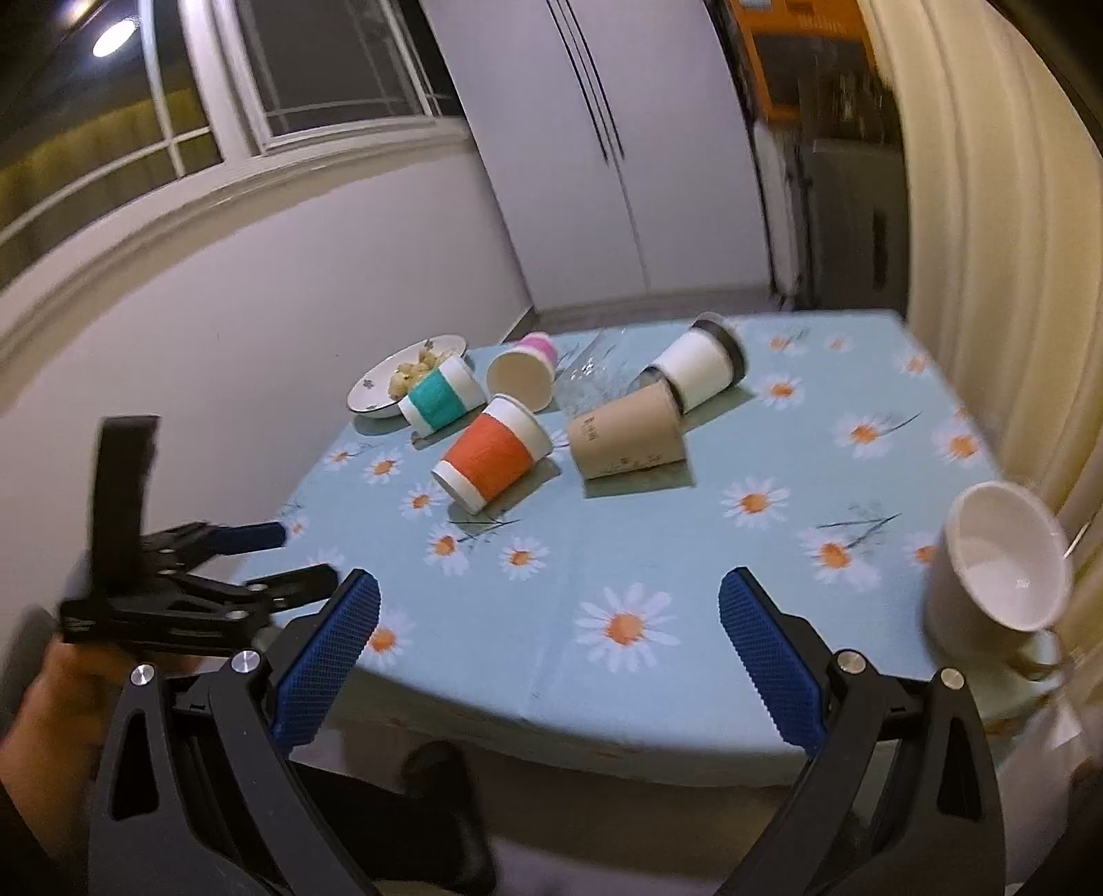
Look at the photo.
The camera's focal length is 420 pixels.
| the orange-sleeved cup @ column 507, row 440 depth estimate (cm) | 35.3 |
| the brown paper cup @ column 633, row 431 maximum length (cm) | 8.7 |
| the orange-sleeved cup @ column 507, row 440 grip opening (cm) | 6.2 |
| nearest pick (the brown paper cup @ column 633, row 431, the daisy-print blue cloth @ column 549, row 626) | daisy-print blue cloth |
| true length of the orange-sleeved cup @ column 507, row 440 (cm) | 9.6 |
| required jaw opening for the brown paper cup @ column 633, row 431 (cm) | 5.6 |
